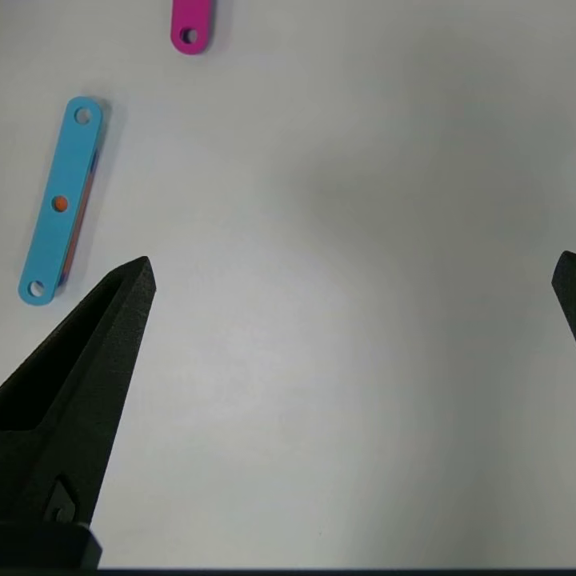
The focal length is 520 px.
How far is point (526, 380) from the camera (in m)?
0.31
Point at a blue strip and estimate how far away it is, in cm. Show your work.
Position in the image: (81, 134)
Opposite edges: (35, 304), (89, 98)
Size in the image = √((89 - 35)² + (304 - 98)²) = 213 px
Real size ≈ 11.9 cm
Depth = focal length · real size / size in the image = 520 · 11.9 / 213 = 29.1 cm
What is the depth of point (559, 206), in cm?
30.0
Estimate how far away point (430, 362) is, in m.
0.31
